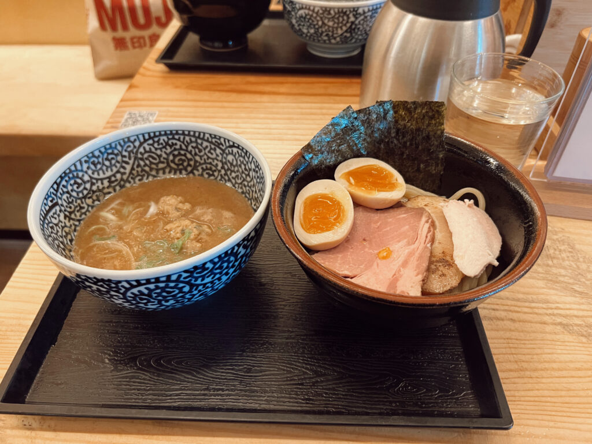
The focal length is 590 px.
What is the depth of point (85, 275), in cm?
37.3
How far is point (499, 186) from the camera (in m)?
0.45
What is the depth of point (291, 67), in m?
0.73
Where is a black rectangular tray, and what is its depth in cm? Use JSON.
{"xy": [257, 52], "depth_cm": 76.8}
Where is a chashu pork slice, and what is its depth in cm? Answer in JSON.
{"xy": [385, 249], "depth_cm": 43.8}
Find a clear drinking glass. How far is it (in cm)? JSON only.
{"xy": [501, 102], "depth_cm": 51.9}
